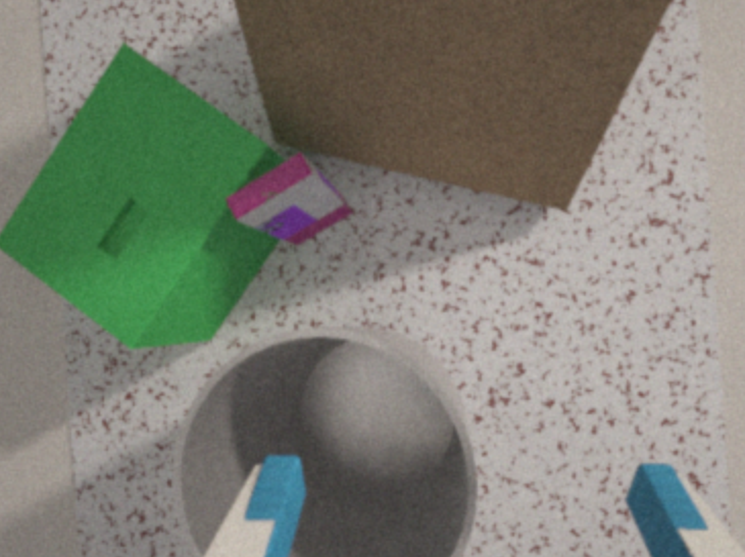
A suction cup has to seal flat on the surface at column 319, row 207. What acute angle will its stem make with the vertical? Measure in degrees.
90 degrees.
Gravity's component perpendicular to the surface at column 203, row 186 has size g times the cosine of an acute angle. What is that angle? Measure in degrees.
0 degrees.
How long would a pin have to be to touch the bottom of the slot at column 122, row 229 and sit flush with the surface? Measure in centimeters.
0.3 cm.
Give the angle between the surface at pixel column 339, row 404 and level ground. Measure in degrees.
0 degrees.
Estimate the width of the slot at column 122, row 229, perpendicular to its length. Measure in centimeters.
0.8 cm.
